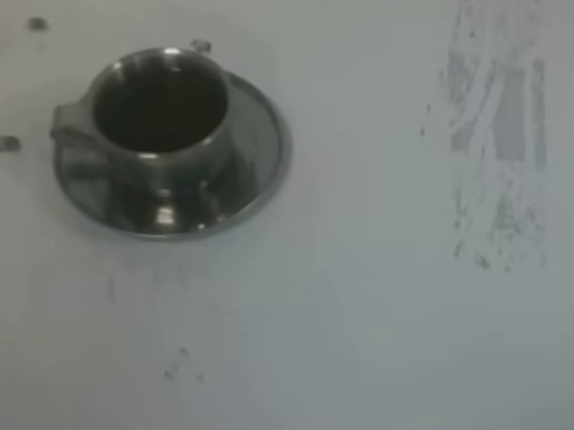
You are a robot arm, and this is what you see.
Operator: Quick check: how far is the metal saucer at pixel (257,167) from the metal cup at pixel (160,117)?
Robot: 4.5 cm.
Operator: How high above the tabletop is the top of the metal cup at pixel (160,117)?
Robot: 4.4 cm.
